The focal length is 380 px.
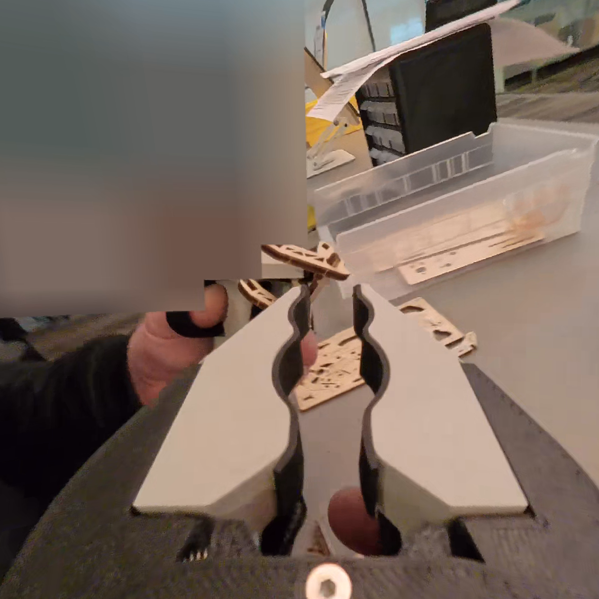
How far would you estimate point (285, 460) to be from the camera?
0.069m

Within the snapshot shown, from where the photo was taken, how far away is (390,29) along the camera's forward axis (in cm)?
453.9

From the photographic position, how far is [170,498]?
6.4 cm

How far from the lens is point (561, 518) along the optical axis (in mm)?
56

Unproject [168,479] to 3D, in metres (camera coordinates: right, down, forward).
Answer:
(-0.023, 0.032, 0.067)

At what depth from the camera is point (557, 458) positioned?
6.5 centimetres

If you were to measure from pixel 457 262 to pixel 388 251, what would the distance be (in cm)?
8.7

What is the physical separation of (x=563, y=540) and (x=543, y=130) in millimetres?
518

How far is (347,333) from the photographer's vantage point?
414 millimetres

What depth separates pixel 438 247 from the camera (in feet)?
1.359

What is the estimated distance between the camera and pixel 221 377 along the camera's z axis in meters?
0.090

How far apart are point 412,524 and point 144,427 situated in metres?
0.055

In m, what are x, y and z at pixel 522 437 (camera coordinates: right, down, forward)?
(0.045, 0.028, 0.070)

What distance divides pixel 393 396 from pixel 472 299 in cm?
34.4

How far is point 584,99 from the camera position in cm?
311.6

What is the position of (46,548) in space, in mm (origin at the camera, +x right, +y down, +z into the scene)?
(-37, 38, 58)
